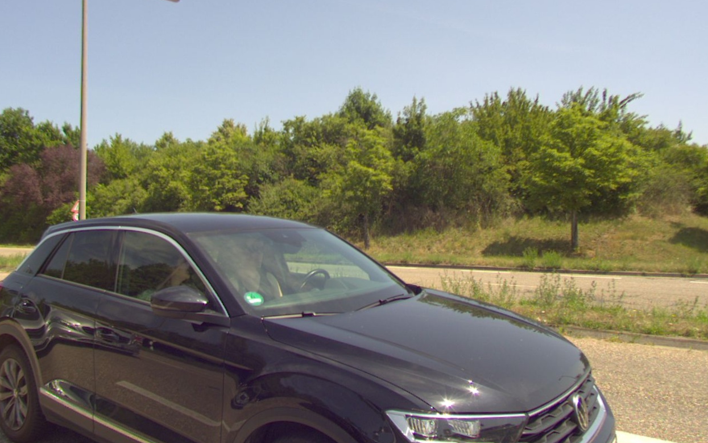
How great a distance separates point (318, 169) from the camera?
34740 millimetres

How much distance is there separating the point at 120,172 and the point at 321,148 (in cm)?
2168

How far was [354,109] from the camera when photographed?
4068 centimetres

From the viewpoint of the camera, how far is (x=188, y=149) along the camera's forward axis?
141 feet

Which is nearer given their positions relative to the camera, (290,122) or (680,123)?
(290,122)

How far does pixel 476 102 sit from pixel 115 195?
88.6 feet

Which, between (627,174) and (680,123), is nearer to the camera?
(627,174)

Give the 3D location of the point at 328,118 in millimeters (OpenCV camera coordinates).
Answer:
(-1680, -6530, 36954)

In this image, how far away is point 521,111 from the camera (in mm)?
33348

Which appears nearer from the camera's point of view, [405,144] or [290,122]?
[405,144]

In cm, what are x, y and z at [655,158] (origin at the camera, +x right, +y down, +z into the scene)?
(1508, -314, 3074)

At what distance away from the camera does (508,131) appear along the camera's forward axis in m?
31.9

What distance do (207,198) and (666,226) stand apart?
23813mm

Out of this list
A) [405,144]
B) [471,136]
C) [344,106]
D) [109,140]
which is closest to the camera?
[471,136]

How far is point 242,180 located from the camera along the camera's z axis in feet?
114

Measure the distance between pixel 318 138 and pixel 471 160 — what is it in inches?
418

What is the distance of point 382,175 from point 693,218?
1698cm

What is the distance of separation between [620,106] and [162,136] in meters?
41.4

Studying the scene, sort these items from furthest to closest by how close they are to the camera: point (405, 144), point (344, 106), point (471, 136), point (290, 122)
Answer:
point (344, 106)
point (290, 122)
point (405, 144)
point (471, 136)

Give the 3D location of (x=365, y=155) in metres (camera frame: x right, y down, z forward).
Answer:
(0.51, -3.25, 29.15)

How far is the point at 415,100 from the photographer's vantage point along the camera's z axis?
32.1m

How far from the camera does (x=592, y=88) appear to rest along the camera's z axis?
39.0 m

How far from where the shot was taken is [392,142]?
118 ft
